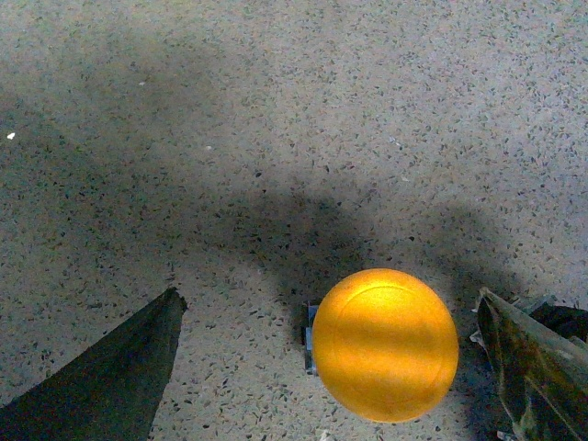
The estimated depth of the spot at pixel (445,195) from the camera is 17.9 cm.
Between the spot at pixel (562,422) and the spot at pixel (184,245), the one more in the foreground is the spot at pixel (562,422).
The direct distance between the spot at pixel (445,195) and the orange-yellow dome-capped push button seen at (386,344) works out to 11.6 cm.
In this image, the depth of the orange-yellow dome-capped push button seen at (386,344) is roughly 8.4 cm.
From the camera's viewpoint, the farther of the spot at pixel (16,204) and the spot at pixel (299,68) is the spot at pixel (299,68).
